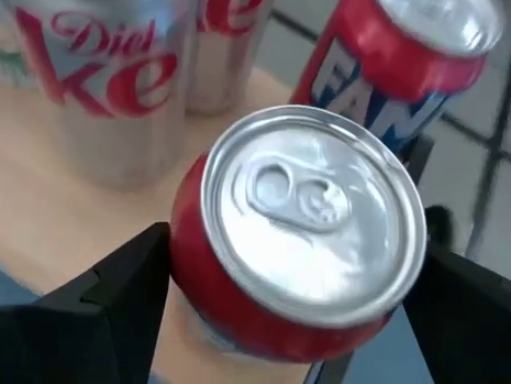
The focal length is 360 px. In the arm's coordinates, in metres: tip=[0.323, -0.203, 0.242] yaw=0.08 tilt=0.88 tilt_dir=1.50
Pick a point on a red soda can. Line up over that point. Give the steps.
Red soda can: at (298, 250)
Going straight down, the gripper lands at: (290, 249)
Error right in the image ≈ -0.007 m (measured parallel to the ground, though from here the point appears right of the landing spot)
Error up in the image ≈ -0.011 m
Image right, in the arm's axes = (cos(yaw), sin(yaw)) = (cos(0.08), sin(0.08)) = (0.997, 0.080)
Image up, in the arm's axes = (-sin(yaw), cos(yaw)) = (-0.080, 0.997)
Move = error right × image right + error up × image up = -0.007 × (0.997, 0.080) + (-0.011) × (-0.080, 0.997) = (-0.006, -0.012) m
New position = tip + move = (0.323, -0.203) + (-0.006, -0.012) = (0.317, -0.215) m
Length of the move = √((-0.006)² + (-0.012)²) = 0.013 m
Already lined up (within 0.02 m)? 0.013 < 0.02, so yes
